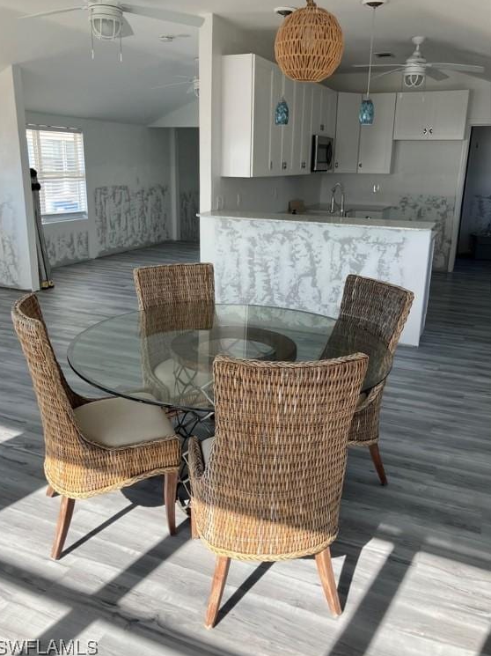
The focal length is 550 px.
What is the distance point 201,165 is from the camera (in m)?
4.92

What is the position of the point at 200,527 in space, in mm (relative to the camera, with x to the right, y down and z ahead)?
(-149, 653, 1793)

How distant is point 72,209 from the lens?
26.7 ft

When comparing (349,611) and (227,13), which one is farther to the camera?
(227,13)

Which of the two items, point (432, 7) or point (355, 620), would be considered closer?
point (355, 620)

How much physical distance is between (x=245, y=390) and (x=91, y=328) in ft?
4.71

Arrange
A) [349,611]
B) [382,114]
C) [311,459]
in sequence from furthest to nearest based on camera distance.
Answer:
[382,114]
[349,611]
[311,459]

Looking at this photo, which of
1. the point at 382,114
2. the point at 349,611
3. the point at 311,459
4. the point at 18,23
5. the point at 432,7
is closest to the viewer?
the point at 311,459

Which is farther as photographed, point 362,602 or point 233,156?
point 233,156

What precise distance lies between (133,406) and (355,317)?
47.7 inches

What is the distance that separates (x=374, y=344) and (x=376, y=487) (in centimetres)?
71

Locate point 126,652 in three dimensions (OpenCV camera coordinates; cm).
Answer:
(-38, 102, 172)

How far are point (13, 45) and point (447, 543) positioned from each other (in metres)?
5.51

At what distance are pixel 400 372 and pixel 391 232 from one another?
118 centimetres

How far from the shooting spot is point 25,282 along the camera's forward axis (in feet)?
20.5

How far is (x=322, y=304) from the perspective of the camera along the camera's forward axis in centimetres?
483

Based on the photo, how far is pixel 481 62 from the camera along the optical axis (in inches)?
233

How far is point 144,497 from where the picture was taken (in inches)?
98.9

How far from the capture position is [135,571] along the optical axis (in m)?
2.06

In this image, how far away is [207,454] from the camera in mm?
2007

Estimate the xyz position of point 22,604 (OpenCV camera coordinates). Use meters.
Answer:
(-0.77, 0.96, 1.89)

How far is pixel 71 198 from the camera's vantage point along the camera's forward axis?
26.5 ft

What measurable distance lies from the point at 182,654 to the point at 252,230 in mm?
3658
